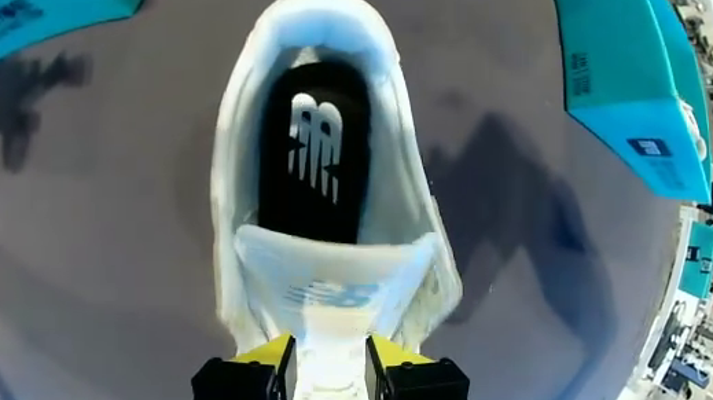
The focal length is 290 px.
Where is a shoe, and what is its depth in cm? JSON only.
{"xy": [333, 254], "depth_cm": 10.8}
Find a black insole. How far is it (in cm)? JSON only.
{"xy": [315, 156], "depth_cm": 15.1}
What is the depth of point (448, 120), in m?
0.197
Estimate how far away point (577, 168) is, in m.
0.222
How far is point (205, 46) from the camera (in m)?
0.165
